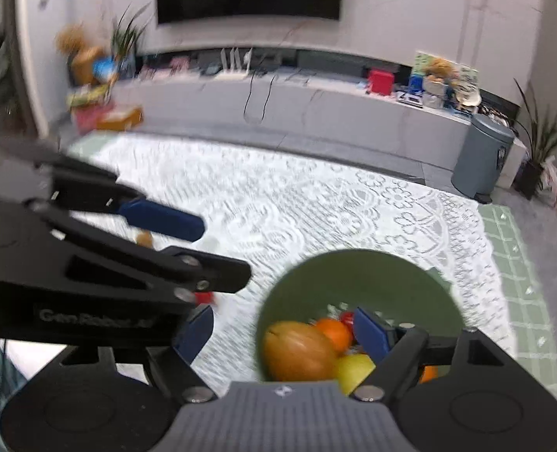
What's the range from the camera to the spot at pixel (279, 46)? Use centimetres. Around 157 cm.
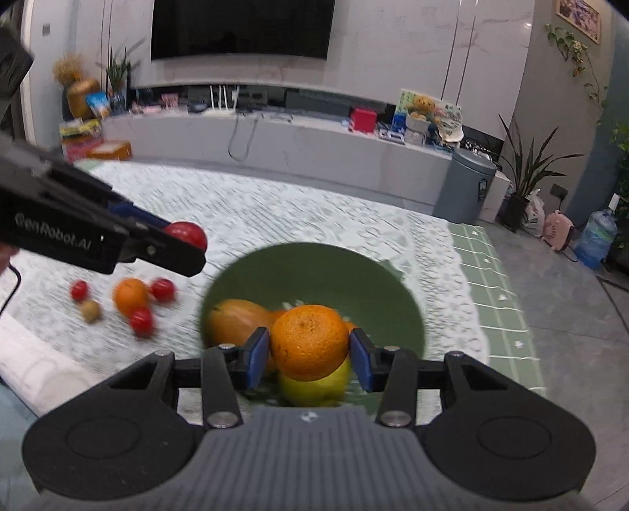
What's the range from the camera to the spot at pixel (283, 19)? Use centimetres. Around 124 cm.
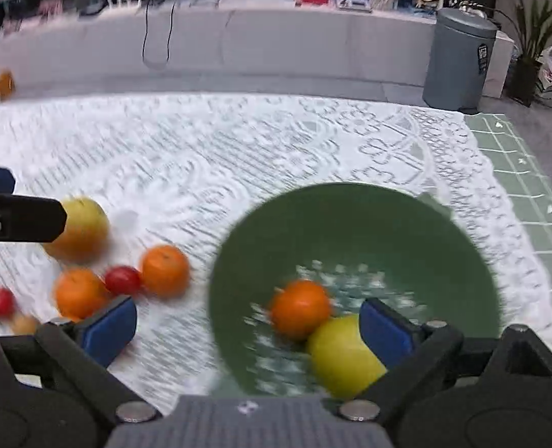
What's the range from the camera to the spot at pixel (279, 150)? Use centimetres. Around 48 cm.
